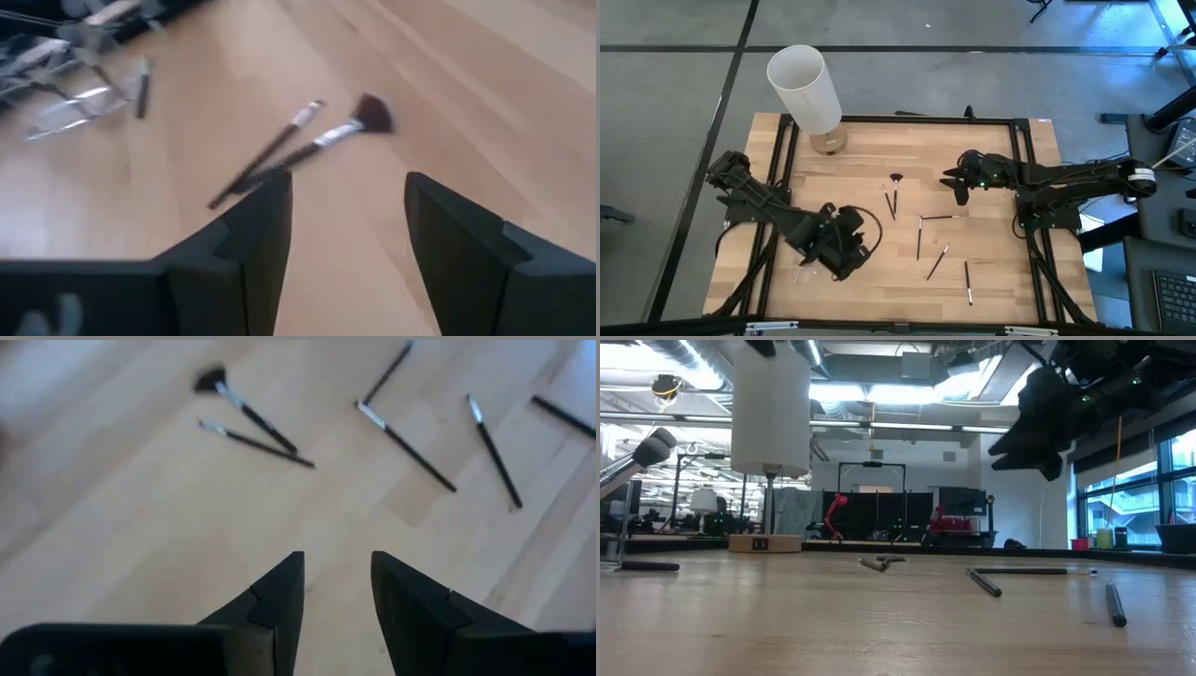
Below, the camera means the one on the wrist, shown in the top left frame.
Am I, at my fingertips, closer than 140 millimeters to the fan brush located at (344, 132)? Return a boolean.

false

